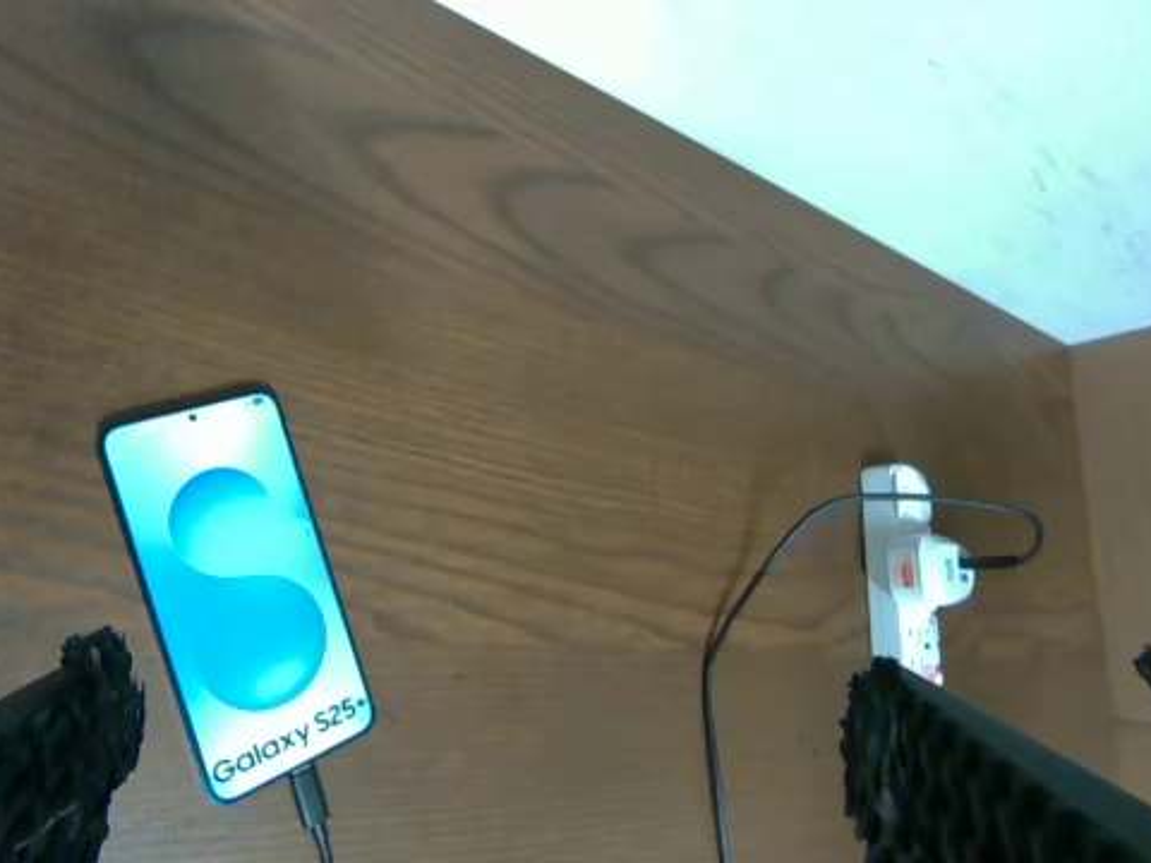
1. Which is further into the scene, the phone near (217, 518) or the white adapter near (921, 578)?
The more distant is the white adapter.
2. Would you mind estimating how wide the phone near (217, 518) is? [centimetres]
Around 7.3 centimetres, I'd say.
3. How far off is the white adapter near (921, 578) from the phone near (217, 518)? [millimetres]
Close to 469 millimetres.
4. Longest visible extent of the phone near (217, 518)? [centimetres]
15.8 centimetres or so.
